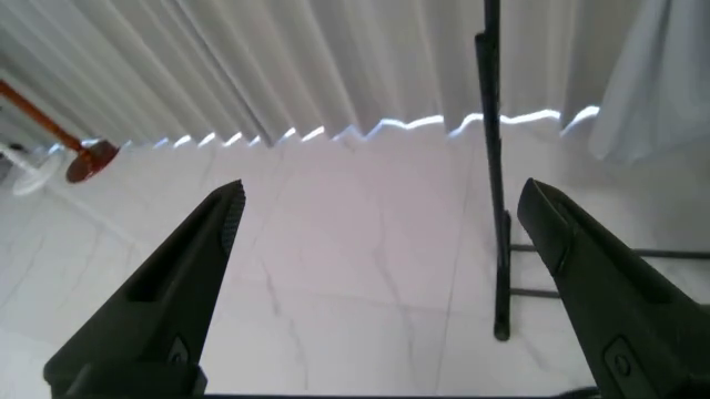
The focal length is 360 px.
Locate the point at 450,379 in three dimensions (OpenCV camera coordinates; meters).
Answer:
(0.256, 0.472, 0.949)

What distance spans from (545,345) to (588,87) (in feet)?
2.989

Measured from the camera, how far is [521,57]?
1.241 metres

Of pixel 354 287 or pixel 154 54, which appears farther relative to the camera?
pixel 154 54

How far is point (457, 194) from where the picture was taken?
4.329 ft

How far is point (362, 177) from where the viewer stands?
1.533m

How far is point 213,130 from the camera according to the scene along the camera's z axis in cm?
198.8

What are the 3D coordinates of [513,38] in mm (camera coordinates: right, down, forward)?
(532, -547, 1201)

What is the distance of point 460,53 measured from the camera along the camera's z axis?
129.0 cm

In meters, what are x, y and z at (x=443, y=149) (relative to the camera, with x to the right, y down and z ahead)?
(0.366, -0.214, 1.484)

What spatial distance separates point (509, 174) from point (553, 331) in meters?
0.565

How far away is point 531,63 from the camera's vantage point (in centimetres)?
125.3

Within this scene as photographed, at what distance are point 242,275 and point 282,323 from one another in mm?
303

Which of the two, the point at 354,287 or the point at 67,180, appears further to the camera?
the point at 67,180

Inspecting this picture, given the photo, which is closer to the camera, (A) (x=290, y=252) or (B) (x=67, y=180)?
(A) (x=290, y=252)

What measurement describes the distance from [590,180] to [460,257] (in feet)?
1.641

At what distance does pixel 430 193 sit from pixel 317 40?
28.49 inches

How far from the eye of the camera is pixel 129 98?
1.990m

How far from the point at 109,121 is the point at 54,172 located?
0.800 metres

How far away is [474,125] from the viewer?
4.915ft

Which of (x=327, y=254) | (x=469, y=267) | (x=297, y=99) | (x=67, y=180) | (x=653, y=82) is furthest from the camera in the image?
(x=67, y=180)

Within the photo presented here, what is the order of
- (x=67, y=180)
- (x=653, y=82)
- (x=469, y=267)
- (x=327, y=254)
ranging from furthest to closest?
(x=67, y=180) → (x=327, y=254) → (x=469, y=267) → (x=653, y=82)

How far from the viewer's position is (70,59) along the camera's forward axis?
1849 millimetres
